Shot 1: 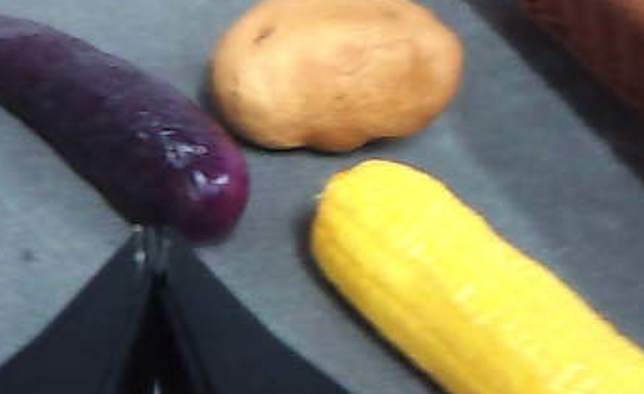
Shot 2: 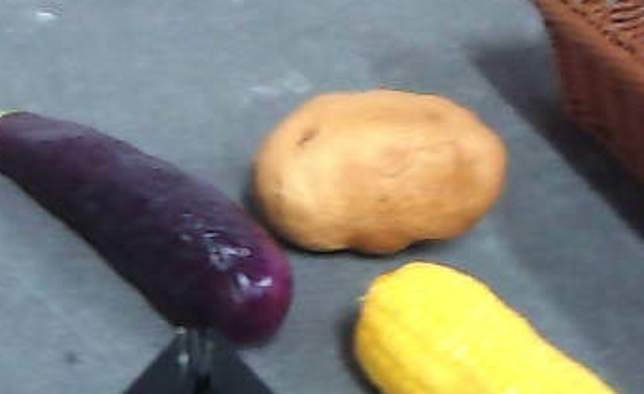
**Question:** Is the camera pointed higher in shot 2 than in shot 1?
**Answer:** yes

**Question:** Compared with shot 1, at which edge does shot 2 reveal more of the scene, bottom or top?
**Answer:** top

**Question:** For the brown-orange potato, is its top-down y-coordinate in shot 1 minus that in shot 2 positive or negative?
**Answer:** negative

